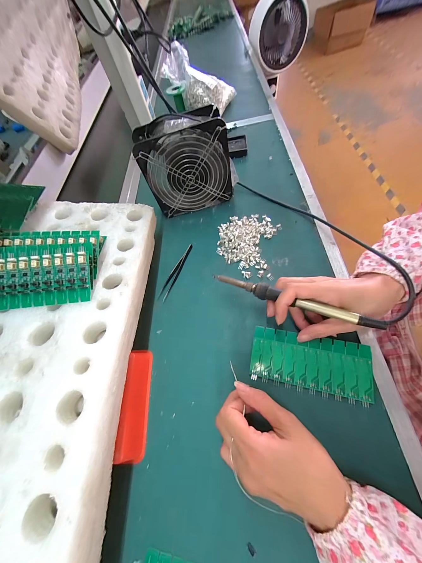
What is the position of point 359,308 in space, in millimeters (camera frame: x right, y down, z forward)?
(168, 31, 220)

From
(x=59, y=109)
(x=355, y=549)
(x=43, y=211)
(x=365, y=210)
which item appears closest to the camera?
(x=355, y=549)

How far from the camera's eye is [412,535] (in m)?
0.142

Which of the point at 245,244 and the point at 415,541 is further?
the point at 245,244

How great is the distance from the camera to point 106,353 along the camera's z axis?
8.38 inches

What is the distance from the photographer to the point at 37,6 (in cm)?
49.3

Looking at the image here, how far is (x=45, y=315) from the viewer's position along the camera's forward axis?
0.234 metres

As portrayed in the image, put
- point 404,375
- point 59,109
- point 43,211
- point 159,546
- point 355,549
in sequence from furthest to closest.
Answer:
point 59,109 → point 43,211 → point 404,375 → point 159,546 → point 355,549

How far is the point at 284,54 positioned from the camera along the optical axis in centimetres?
99.2

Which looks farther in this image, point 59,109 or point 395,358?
point 59,109

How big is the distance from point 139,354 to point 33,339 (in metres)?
0.121

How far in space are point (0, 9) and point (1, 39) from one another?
0.048 metres

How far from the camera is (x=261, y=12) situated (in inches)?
34.71

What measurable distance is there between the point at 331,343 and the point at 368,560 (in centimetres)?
16.8

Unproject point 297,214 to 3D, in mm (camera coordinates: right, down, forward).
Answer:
(162, -126, 365)

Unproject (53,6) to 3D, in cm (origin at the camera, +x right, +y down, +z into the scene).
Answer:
(-43.1, -74.9, 53.4)

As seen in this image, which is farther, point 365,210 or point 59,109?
point 365,210

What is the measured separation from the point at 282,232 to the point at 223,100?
48.1cm

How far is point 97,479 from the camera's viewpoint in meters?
0.173

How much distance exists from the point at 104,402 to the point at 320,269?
33.1cm

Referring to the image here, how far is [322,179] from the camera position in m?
1.632

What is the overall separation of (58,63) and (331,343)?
97.8 centimetres

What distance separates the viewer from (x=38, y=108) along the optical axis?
48.1 centimetres
